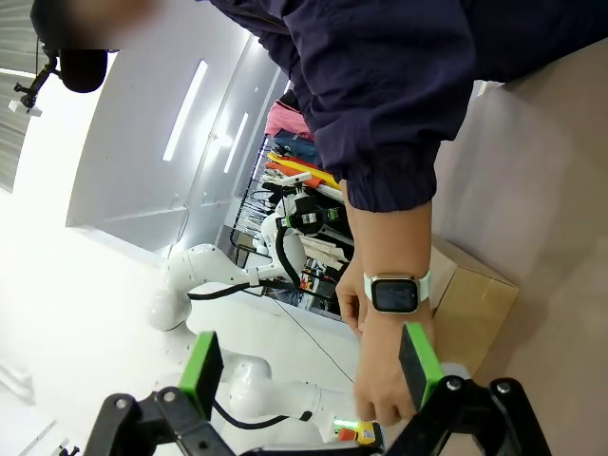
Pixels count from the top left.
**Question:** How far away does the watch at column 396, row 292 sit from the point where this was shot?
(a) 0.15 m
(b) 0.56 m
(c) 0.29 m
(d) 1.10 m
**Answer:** (c)

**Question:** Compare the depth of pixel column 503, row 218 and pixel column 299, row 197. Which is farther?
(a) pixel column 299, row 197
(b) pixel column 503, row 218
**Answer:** (a)

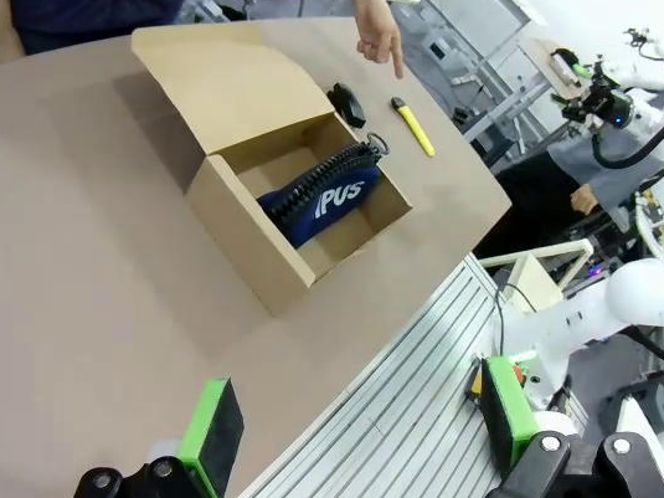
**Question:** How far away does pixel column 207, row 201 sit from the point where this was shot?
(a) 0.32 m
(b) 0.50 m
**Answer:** (b)

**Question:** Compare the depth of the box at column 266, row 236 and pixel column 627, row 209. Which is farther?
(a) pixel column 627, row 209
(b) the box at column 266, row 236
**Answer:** (a)

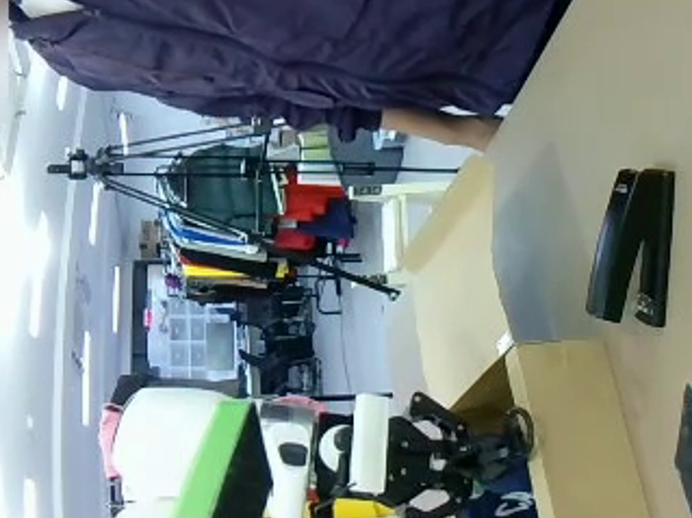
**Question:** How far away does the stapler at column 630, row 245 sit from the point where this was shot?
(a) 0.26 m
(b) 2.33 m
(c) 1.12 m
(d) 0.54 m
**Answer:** (d)

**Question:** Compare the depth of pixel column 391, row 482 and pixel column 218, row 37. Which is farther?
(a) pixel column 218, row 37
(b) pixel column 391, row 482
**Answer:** (a)

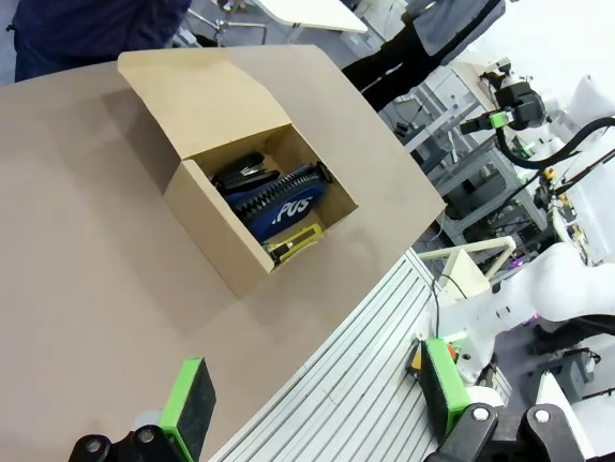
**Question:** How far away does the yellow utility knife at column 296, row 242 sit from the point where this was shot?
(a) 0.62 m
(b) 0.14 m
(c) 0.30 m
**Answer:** (a)

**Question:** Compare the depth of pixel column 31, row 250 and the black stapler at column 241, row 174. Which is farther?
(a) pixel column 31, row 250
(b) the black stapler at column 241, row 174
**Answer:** (b)

